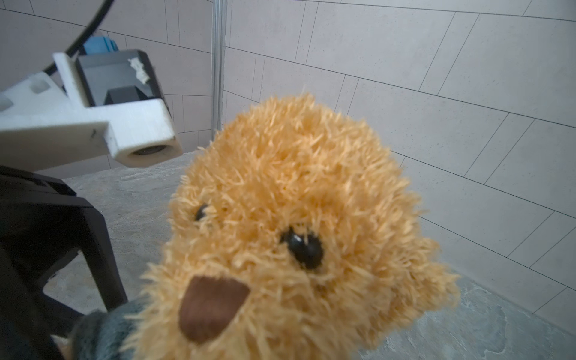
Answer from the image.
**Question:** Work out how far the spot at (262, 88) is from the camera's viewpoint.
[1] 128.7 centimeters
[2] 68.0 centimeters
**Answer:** [2] 68.0 centimeters

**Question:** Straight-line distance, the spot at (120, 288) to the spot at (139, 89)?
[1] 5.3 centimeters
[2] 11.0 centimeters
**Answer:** [2] 11.0 centimeters

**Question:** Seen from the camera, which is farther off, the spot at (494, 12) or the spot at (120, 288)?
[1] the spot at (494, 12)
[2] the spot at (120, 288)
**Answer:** [1] the spot at (494, 12)

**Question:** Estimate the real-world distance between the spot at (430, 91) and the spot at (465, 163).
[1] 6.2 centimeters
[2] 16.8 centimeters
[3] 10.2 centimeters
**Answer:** [2] 16.8 centimeters

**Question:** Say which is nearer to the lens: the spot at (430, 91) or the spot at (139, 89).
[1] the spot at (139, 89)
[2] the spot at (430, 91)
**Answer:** [1] the spot at (139, 89)

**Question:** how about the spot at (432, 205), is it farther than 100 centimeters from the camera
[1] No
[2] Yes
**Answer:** [1] No

